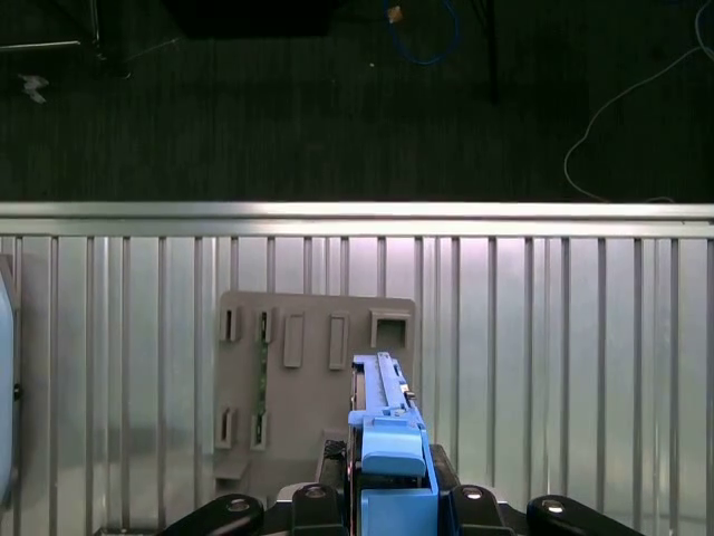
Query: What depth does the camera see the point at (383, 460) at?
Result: 10.8 cm
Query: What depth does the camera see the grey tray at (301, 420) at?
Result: 46.5 cm
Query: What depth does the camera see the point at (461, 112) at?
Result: 128.8 cm
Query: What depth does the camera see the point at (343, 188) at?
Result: 128.6 cm
